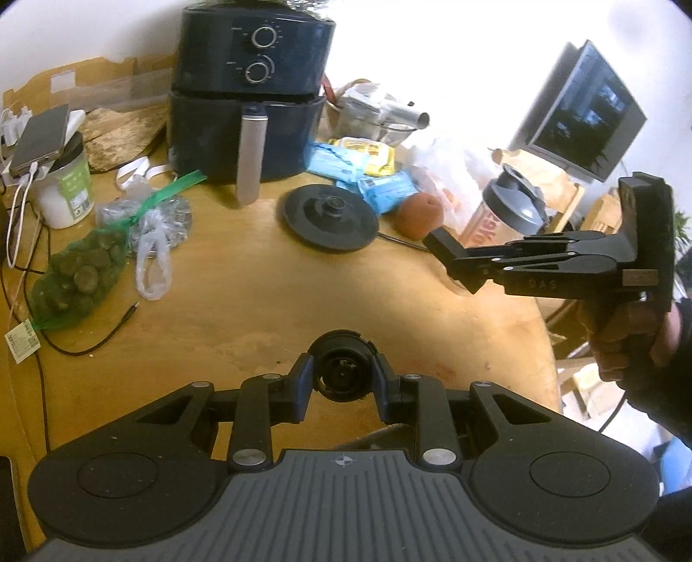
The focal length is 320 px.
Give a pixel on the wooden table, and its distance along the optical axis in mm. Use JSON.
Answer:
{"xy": [268, 277], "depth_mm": 399}

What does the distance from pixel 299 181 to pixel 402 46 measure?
0.581m

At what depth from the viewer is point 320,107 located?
0.446m

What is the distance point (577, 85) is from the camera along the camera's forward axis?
79.2 centimetres

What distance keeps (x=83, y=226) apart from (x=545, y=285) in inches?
21.88

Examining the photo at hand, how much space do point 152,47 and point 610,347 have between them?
944 millimetres

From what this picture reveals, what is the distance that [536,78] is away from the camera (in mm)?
856

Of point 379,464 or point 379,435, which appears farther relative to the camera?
point 379,435

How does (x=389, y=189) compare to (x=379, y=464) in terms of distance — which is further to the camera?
(x=389, y=189)

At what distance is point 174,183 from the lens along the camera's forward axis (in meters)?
0.393

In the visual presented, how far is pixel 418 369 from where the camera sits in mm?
378

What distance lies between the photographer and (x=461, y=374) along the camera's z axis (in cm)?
39.0

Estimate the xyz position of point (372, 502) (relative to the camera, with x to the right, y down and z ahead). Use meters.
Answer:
(0.005, 0.037, 0.047)

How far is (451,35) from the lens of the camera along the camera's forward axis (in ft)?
2.282

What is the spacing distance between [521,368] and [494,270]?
0.278 meters

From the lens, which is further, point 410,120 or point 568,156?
point 568,156

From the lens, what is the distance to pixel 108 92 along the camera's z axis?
0.470 meters

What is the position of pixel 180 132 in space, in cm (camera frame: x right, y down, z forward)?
(-23.9, -22.9, 39.0)
